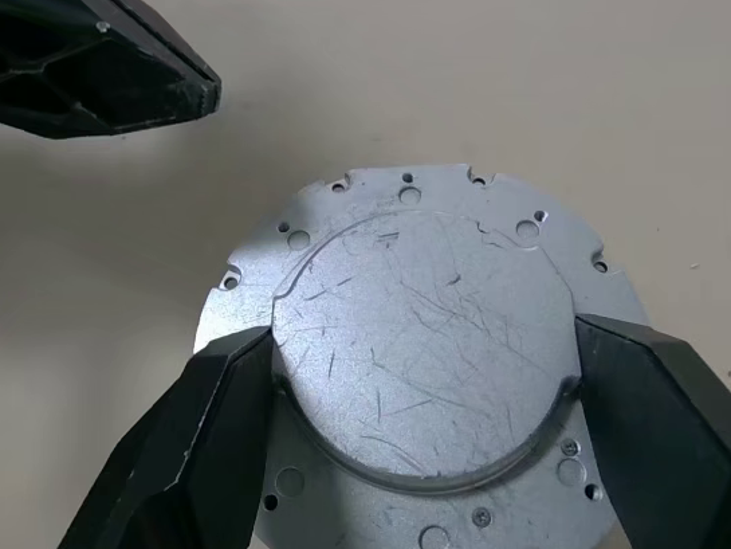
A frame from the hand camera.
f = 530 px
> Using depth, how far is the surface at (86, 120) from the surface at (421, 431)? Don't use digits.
Eight centimetres.
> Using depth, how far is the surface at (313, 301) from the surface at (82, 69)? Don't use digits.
Five centimetres.
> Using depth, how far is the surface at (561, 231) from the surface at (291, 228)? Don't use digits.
Five centimetres.
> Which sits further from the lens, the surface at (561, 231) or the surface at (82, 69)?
The surface at (561, 231).
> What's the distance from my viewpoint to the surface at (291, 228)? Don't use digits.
Eleven centimetres.
